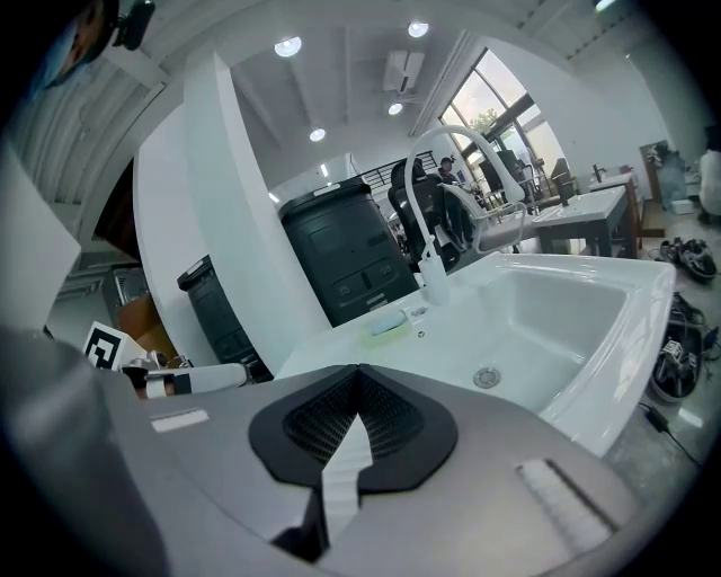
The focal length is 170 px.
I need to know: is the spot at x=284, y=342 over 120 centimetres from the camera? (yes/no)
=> no
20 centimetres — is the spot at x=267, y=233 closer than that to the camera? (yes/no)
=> no
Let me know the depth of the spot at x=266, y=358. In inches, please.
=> That's 19.9 inches.
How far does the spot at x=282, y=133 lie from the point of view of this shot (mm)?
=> The camera is 3923 millimetres from the spot at x=282, y=133.
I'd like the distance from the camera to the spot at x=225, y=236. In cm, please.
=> About 43.9 centimetres from the camera.
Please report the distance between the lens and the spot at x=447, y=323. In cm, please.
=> The spot at x=447, y=323 sits about 37.3 centimetres away.
